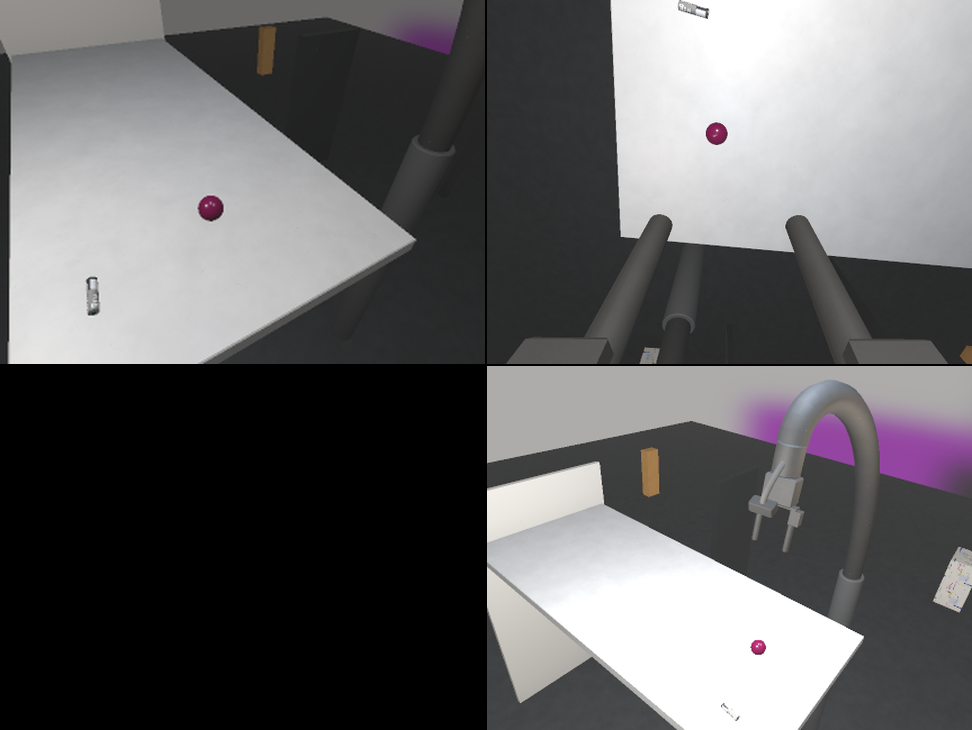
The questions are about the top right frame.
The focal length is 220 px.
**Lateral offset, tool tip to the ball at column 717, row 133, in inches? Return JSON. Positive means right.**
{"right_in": -0.9}

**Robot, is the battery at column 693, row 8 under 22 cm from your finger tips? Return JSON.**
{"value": false}

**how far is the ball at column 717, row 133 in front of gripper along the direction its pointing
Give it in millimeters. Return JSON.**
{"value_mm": 295}

